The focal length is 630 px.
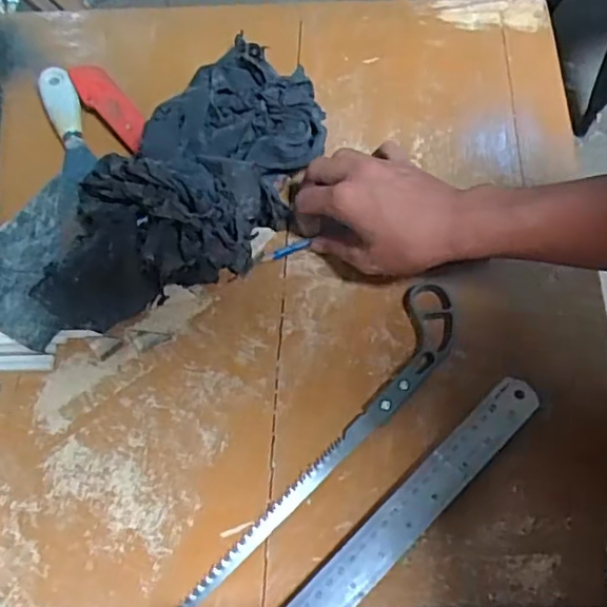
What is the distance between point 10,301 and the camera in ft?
1.619

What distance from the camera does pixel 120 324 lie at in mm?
484

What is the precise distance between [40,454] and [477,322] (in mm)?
333

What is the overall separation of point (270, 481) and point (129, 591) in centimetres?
11.3

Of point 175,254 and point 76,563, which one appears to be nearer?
point 76,563

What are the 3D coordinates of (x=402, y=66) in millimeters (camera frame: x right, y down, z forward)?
(94, -225, 595)

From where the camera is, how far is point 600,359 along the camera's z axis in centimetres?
46.4

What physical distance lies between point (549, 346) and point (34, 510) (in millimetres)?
386

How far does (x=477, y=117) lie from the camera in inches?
22.10

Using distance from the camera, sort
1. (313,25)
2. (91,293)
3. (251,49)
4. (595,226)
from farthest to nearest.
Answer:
(313,25) → (251,49) → (91,293) → (595,226)

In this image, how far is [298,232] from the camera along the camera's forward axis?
1.688ft

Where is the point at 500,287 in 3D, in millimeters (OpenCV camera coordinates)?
(152, -13, 484)

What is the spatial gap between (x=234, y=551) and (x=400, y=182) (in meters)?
0.274

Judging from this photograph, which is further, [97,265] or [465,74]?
[465,74]

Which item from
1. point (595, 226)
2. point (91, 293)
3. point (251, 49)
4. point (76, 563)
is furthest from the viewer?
point (251, 49)

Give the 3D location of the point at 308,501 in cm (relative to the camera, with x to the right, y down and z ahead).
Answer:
(0.3, 13.4, 42.5)

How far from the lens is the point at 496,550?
0.405 metres

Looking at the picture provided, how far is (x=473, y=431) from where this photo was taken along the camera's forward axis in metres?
0.428

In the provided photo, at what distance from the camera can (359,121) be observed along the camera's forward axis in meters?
0.569

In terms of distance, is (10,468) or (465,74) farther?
(465,74)

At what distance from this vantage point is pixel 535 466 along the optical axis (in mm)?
425

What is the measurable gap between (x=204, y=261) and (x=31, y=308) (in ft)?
0.457

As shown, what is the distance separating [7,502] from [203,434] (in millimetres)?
141
